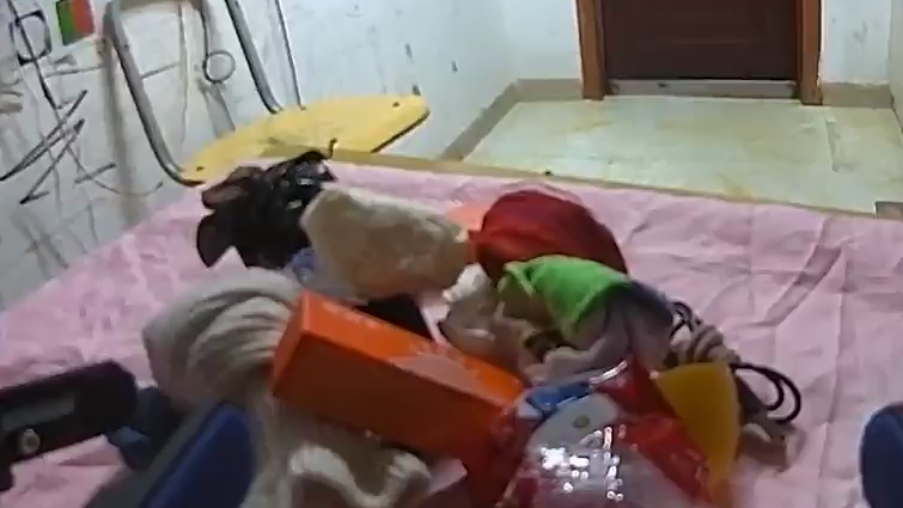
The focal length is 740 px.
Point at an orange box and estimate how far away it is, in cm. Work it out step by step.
Location: (345, 367)
Endpoints: (281, 341), (494, 425)
Size in pixels = sqrt((494 - 281)**2 + (425 - 341)**2) = 229 px
True size ~ 6.2 cm
Distance from the camera = focal length * true size / size in pixels = 740 * 6.2 / 229 = 20.0 cm
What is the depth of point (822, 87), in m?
2.619
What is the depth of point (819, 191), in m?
2.007
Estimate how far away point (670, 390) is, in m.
0.207
